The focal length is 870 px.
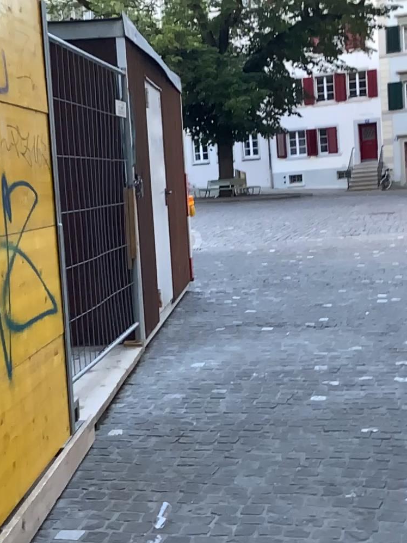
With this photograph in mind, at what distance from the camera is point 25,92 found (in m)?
3.57

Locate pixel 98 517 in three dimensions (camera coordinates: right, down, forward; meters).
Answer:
(-0.41, 0.97, 3.40)

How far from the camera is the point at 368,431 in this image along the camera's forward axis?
416cm

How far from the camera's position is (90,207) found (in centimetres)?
484

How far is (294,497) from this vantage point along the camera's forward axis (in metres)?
3.46

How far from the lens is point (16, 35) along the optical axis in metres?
3.50

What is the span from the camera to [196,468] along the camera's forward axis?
386cm

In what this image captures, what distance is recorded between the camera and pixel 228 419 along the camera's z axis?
4.47m

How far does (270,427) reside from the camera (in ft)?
14.1

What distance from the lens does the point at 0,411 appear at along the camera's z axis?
10.2 feet
